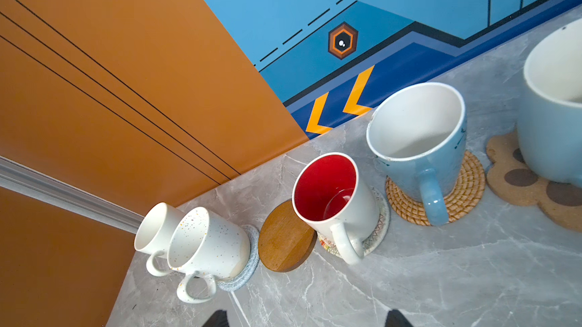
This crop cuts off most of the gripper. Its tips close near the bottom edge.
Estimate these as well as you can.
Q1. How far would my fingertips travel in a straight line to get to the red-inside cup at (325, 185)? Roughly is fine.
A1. Roughly 218 mm

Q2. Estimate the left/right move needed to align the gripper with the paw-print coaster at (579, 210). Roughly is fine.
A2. 235 mm to the right

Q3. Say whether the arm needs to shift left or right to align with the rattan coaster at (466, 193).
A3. Right

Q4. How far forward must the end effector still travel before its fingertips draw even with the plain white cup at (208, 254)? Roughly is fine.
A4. Roughly 184 mm

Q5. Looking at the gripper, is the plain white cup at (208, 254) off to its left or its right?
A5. Left

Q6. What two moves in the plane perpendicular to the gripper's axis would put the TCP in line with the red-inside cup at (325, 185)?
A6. 24 mm to the right / 41 mm down

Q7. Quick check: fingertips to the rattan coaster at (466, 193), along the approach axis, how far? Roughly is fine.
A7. Roughly 159 mm

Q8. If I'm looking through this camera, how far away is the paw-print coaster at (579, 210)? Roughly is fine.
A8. Roughly 196 mm

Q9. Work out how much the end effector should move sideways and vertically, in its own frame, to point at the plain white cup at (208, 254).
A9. 137 mm to the left / 124 mm down

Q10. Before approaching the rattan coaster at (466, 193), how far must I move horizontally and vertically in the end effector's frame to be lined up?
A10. 176 mm to the right / 26 mm down

